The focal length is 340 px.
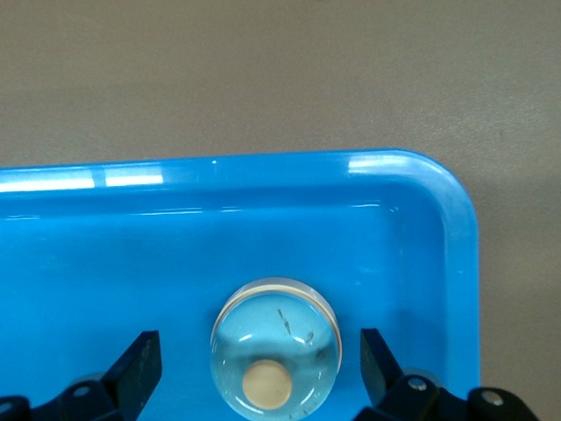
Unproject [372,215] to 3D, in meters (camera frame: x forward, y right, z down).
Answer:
(0.169, 0.045, 0.002)

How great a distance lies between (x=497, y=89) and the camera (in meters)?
0.166

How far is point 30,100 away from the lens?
0.180 meters

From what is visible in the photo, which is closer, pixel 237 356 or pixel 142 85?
pixel 237 356

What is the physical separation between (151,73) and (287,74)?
0.071 m

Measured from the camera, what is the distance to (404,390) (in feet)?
0.331

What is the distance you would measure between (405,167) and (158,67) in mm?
133

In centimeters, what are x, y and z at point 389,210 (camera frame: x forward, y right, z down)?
(16.7, 5.3, -0.1)

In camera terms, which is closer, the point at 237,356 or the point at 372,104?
the point at 237,356

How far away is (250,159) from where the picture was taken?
141 mm

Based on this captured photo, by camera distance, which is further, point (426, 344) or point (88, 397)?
point (426, 344)

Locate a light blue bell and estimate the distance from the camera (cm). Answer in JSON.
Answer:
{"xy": [276, 346], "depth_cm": 13.8}

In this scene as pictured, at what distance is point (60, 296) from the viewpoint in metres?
0.182

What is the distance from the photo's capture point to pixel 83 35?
17.7cm

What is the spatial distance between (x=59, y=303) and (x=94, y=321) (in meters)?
0.022

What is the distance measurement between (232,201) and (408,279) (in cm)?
9.4

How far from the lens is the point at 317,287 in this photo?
6.83 inches

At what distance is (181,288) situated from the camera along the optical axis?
17.8cm
